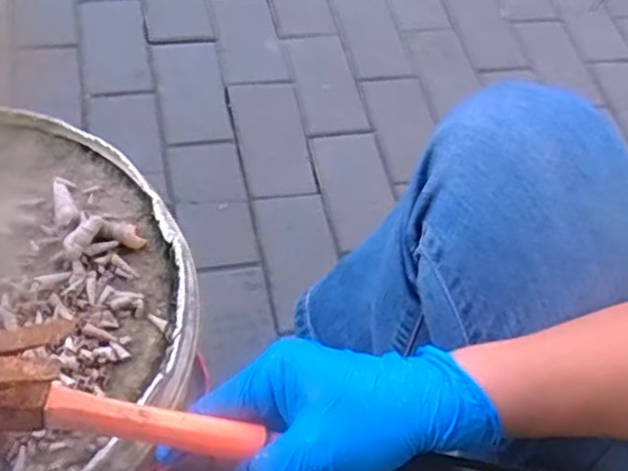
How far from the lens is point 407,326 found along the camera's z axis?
0.466 m

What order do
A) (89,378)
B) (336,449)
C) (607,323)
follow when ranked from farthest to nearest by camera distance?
(89,378) > (607,323) > (336,449)

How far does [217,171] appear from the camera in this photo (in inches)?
36.84

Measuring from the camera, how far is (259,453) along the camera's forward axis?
1.102 ft

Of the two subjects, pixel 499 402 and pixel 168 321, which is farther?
pixel 168 321

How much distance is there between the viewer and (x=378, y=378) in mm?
337

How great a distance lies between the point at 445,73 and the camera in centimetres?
106.8

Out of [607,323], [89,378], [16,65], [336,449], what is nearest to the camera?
[336,449]

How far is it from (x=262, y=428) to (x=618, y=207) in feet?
0.754

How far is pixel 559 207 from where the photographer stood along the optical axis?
1.275 feet

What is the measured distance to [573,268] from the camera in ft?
1.280

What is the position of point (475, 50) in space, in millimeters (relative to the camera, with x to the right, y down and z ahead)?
(248, -284, 1087)

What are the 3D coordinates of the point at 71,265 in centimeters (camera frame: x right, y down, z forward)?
(-15.6, 1.9, 44.3)

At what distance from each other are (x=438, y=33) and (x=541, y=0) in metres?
0.205

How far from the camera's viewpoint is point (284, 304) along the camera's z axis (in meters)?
0.838

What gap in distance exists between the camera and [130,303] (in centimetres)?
43.5

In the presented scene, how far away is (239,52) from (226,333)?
17.71 inches

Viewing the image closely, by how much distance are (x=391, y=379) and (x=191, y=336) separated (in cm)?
16.1

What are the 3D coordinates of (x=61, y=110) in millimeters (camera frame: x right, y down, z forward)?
(-350, -174, 958)

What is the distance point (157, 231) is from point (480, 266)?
0.704 feet

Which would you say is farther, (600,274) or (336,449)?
(600,274)

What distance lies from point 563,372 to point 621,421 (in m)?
0.047

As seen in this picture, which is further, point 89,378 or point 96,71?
point 96,71
